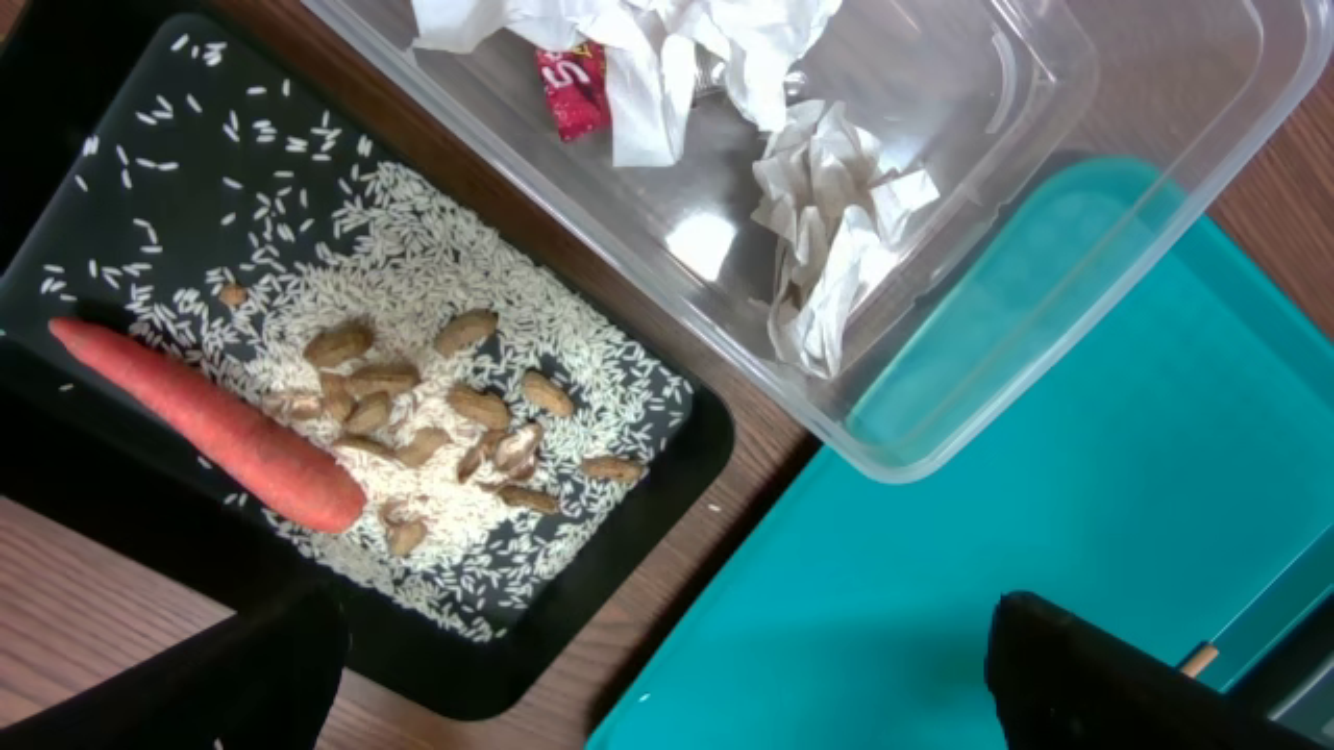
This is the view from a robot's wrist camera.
object width the red wrapper	2 centimeters
the carrot distance to camera	27 centimeters
measured depth of the black tray	27 centimeters
line length the red wrapper at (x=572, y=69) to the black tray at (x=128, y=492)	24 centimeters
